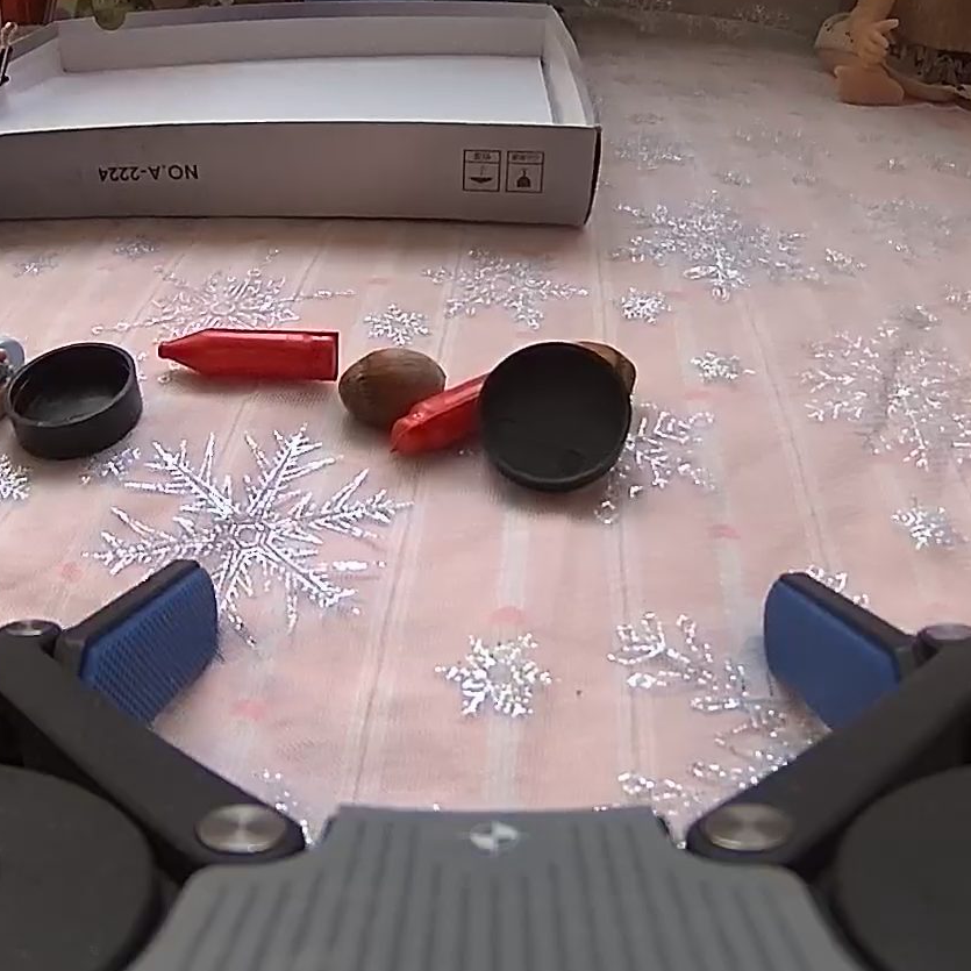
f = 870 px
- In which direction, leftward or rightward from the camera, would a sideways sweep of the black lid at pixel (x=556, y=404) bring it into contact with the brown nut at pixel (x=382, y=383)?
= leftward
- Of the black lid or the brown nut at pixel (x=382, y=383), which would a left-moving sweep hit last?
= the brown nut
